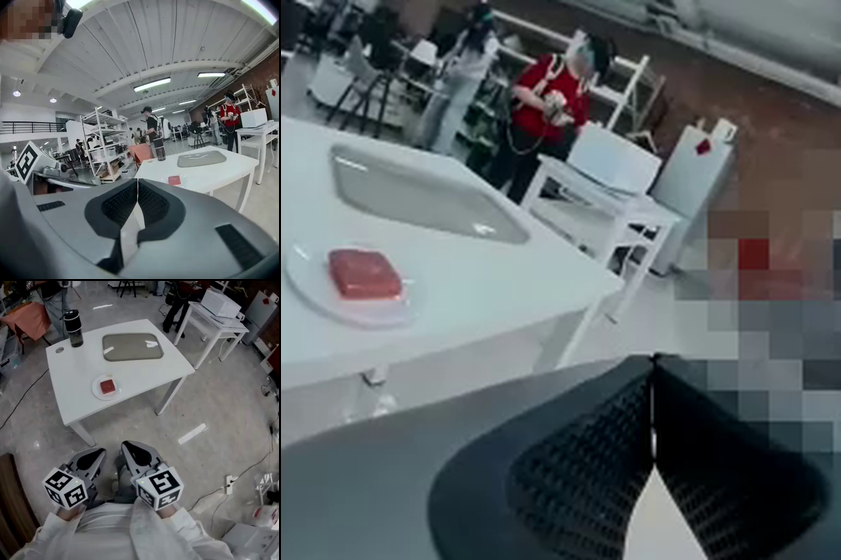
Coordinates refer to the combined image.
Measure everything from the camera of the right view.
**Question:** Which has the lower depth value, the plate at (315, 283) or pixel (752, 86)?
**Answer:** The plate at (315, 283).

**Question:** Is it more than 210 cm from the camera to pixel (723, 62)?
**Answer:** Yes.

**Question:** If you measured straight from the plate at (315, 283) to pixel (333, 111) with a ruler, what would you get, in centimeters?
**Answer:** They're about 356.7 cm apart.

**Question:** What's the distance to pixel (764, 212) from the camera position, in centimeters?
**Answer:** Approximately 361.9 cm.

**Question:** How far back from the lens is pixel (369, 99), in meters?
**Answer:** Depth: 3.061 m.

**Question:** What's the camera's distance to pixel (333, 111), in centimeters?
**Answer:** Around 311.8 cm.

